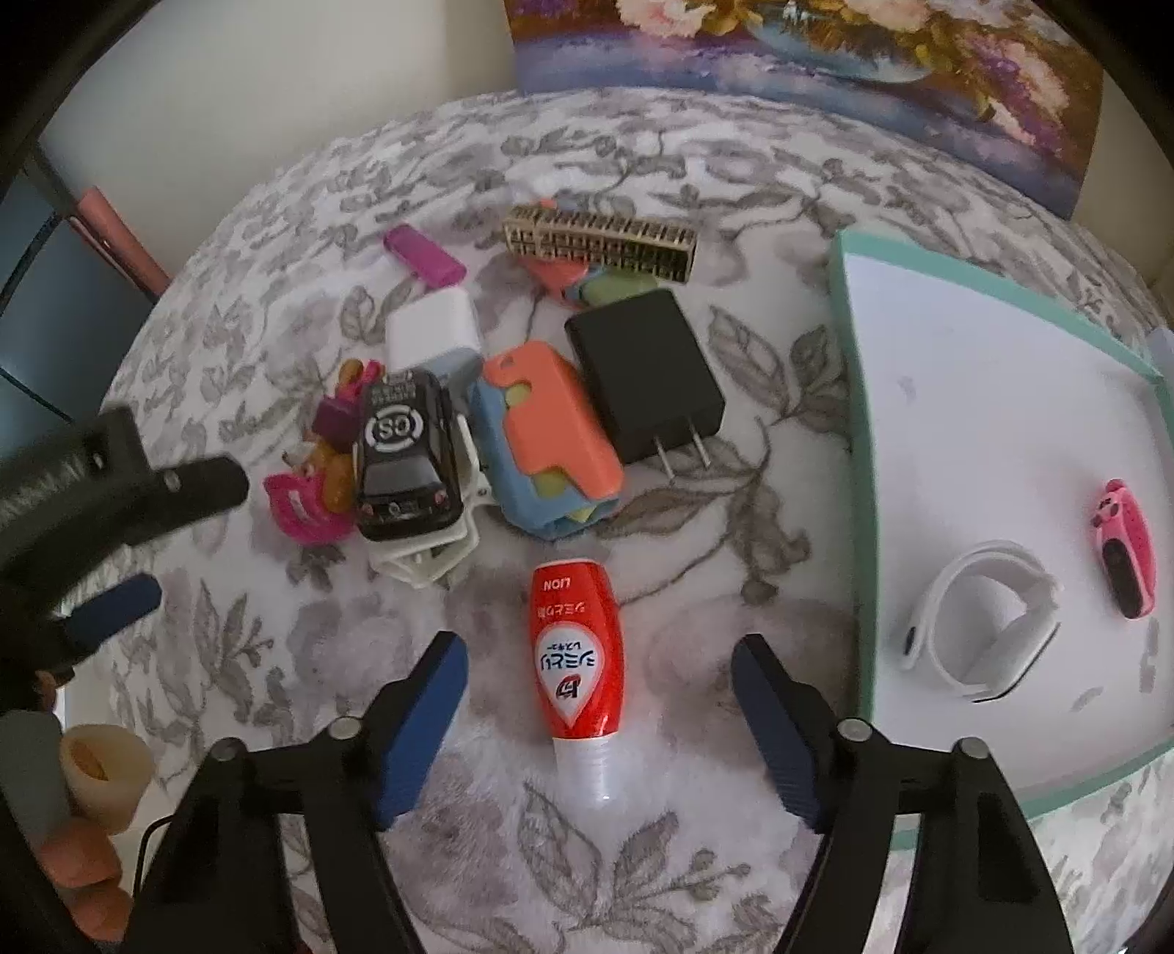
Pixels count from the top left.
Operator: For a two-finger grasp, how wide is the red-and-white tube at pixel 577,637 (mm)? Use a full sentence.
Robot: For the red-and-white tube at pixel 577,637, the width is 25 mm.
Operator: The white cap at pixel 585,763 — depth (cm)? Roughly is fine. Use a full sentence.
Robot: Looking through the camera, the white cap at pixel 585,763 is about 12 cm away.
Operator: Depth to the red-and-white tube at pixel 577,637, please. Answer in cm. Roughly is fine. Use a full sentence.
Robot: The z-distance from the camera to the red-and-white tube at pixel 577,637 is 12 cm.
